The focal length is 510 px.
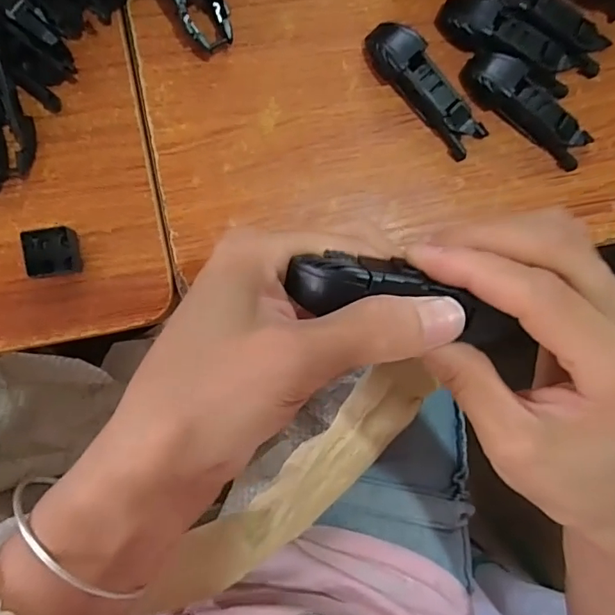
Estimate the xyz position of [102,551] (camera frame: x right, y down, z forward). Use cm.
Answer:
(-6.4, 7.7, 16.0)

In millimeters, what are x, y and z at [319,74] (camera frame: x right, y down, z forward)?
(6, -111, 244)

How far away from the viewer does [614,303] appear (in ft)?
0.494

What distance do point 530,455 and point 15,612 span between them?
17.0 centimetres

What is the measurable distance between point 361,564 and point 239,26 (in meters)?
0.332

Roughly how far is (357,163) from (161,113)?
0.094m

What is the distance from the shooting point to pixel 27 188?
0.756ft

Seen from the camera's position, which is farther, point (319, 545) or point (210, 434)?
point (319, 545)

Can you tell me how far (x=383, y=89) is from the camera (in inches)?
9.79

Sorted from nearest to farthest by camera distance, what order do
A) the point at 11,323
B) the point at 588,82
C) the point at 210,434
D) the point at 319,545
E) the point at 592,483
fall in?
the point at 210,434
the point at 592,483
the point at 11,323
the point at 588,82
the point at 319,545

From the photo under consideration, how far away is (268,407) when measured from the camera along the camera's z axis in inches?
5.46

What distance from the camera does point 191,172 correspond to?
0.779 feet

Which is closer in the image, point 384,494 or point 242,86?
point 242,86

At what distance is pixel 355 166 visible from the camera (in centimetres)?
24.7

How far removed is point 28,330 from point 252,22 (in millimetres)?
177

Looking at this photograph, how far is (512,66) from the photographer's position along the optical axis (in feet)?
0.796

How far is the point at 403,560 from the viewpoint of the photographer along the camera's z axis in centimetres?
35.5

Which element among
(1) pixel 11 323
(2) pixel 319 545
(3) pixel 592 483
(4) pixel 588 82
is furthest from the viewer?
(2) pixel 319 545

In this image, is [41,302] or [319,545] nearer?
[41,302]

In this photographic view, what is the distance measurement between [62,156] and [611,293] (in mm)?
227

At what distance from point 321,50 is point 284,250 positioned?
13.3 cm

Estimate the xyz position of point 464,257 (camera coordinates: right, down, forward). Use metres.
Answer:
(0.048, -0.015, 0.157)

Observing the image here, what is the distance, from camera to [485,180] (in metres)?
0.255
